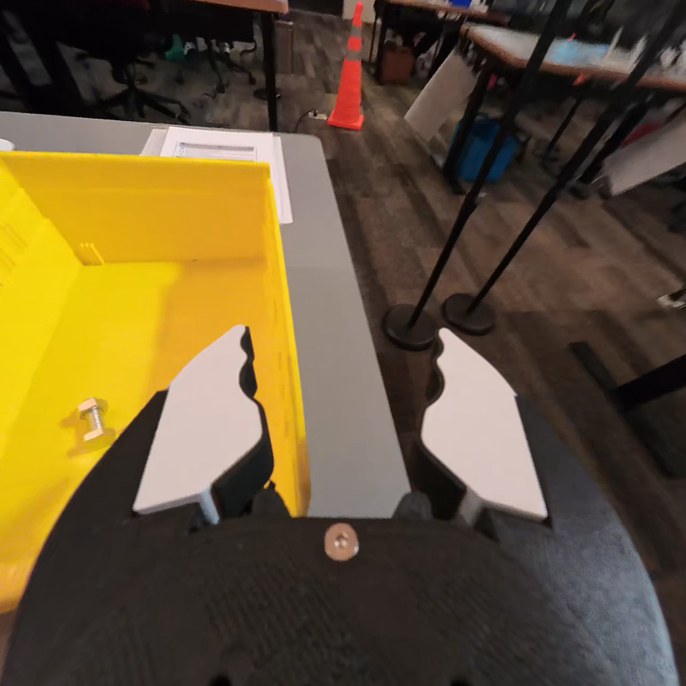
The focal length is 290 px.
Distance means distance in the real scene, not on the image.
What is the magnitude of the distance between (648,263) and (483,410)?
100.19 inches

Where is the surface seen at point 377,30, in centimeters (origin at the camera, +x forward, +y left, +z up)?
(393.5, -47.6, 426.7)

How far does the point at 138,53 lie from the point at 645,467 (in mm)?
3173

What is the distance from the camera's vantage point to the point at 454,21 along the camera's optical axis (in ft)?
10.62

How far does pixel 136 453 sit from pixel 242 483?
0.03m

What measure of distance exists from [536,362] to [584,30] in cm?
290.4

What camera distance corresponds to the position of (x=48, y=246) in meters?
0.26

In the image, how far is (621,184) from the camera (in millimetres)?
2118

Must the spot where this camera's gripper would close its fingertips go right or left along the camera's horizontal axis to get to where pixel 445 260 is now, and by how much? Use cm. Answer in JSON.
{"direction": "right", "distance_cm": 34.4}

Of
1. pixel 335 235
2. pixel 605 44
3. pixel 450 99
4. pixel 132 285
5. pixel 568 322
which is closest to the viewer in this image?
pixel 132 285

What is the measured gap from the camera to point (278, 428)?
0.23m

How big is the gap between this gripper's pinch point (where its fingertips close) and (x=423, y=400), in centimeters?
99.7

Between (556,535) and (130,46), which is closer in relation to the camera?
(556,535)

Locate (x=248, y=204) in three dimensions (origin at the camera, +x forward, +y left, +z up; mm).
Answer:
(288, 95, 138)

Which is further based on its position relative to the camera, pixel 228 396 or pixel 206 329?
pixel 206 329

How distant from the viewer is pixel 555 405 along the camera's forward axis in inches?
44.01

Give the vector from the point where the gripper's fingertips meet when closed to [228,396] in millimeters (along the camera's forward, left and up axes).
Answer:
(-59, 34, -23)

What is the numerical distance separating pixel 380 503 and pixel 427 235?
1.70 m

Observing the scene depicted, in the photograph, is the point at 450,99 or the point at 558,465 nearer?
the point at 558,465

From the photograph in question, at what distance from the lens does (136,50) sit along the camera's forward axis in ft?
5.37

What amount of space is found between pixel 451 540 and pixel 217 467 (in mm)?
51

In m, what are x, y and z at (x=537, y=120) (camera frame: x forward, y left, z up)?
(3.198, -2.162, 2.468)

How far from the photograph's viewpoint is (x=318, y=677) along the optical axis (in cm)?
3.7

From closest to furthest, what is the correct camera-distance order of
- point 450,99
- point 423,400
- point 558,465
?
1. point 558,465
2. point 423,400
3. point 450,99

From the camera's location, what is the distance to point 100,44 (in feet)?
5.10

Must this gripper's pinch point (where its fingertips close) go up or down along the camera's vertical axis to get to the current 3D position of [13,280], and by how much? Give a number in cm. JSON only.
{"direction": "up", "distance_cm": 4.1}

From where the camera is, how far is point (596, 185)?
2348 millimetres
